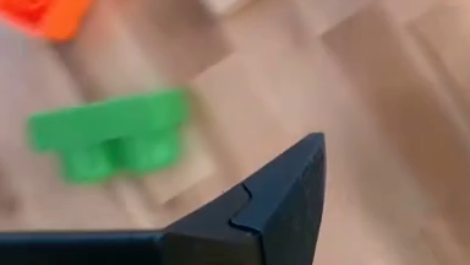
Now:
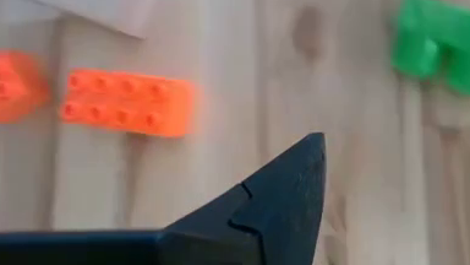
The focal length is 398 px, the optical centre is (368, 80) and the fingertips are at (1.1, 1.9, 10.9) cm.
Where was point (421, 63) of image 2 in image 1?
[93, 168]
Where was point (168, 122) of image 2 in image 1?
out of view
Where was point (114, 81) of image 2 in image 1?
out of view
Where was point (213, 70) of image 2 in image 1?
out of view
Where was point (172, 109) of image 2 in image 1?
out of view
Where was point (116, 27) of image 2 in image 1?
out of view
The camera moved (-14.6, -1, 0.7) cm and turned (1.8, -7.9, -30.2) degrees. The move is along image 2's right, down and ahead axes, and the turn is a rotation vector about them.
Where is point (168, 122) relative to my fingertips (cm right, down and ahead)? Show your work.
In image 1: out of view, so can't triangulate
Estimated depth ≈ 21.7 cm
Right of the camera = (x − centre x) × depth ÷ focal length = (168 − 368) × 21.7 ÷ 398 = -10.9 cm
Down from the camera = (y − centre y) × depth ÷ focal length = (122 − 80) × 21.7 ÷ 398 = 2.3 cm
Offset = (right, down, depth) − fingertips = (-10.9, 2.3, 21.7) − (1.1, 1.9, 10.9) = (-12.0, 0.4, 10.8) cm
Is that point where the fingertips would close? no
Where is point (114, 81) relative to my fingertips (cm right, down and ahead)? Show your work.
In image 1: out of view, so can't triangulate
Estimated depth ≈ 22.0 cm
Right of the camera ≈ -14.2 cm
Down from the camera ≈ 0.0 cm
Offset = (right, down, depth) − fingertips = (-14.2, 0.0, 22.0) − (1.1, 1.9, 10.9) = (-15.3, -1.9, 11.1) cm
Is that point where the fingertips would close? no
